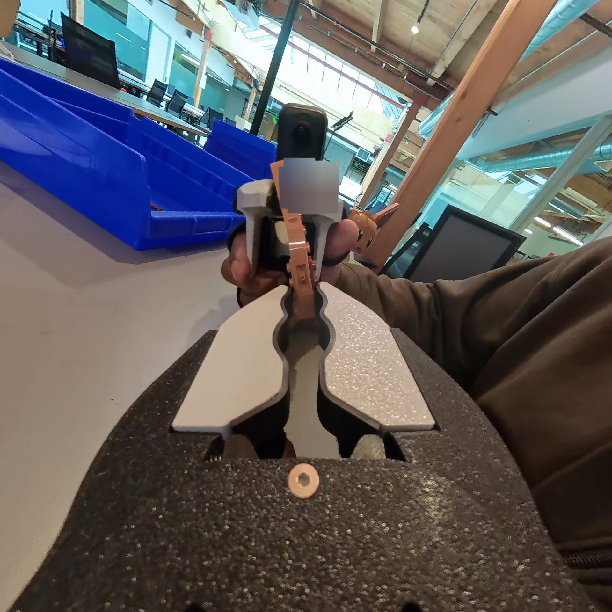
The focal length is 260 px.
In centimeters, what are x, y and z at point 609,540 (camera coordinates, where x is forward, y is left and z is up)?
(15.6, -18.4, -14.2)

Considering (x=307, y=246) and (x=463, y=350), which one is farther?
(x=463, y=350)

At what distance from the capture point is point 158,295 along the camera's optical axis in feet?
0.814

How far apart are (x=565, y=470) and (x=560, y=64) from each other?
5011 mm

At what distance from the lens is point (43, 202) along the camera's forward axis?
11.28 inches

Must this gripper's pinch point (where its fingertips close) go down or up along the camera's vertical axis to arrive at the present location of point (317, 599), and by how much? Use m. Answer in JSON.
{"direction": "down", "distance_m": 0.052}

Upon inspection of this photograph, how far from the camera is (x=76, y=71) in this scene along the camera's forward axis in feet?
7.099

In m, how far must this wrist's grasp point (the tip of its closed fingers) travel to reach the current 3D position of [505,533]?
0.116

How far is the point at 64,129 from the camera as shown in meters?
0.257

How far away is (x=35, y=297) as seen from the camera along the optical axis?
7.38 inches

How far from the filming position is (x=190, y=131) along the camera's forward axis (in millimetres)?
2587

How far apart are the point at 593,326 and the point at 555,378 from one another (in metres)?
0.054

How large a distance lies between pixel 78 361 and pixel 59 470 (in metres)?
0.068

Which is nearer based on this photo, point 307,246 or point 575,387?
point 307,246

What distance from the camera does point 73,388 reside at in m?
0.150

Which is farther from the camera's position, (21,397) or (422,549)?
(21,397)

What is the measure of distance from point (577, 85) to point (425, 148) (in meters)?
2.742

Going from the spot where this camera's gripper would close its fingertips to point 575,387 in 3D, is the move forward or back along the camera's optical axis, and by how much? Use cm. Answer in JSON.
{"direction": "forward", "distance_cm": 7.4}

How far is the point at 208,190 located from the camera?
444mm

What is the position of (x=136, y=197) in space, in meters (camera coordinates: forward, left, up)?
(0.256, 0.169, 0.109)

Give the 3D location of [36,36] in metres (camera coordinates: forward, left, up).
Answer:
(3.619, 3.799, 3.799)

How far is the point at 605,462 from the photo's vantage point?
17.7 cm

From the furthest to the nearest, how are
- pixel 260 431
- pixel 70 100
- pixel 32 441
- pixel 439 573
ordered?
pixel 70 100 → pixel 32 441 → pixel 260 431 → pixel 439 573

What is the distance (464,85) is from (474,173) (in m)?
3.901

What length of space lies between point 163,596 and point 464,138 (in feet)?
6.452

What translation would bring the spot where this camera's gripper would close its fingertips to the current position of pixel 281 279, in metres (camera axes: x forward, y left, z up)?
(0.060, 0.019, 0.012)

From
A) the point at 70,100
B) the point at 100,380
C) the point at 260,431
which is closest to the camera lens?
the point at 260,431
